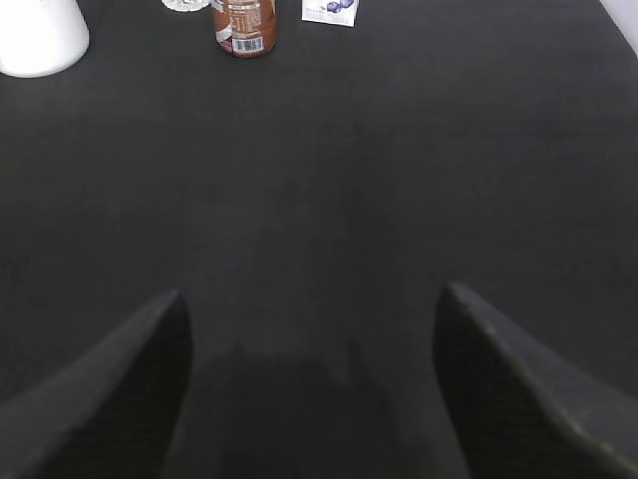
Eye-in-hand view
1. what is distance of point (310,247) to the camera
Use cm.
Looks like 31.7cm.
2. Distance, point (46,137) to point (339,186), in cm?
roughly 22.7cm
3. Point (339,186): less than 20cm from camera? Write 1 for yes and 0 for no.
0
